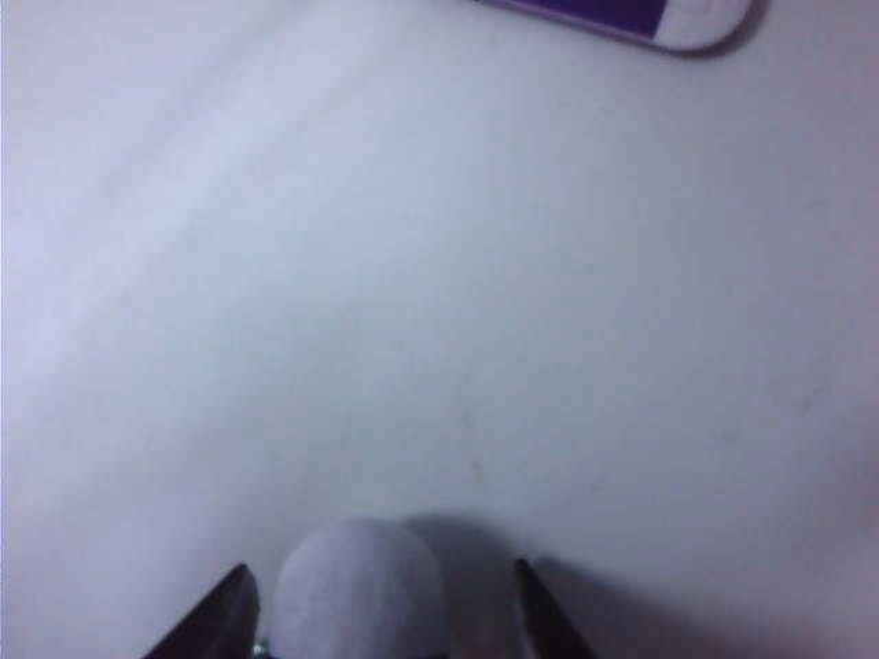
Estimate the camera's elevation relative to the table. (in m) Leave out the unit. 0.107
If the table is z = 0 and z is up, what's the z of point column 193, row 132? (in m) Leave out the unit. 0.000
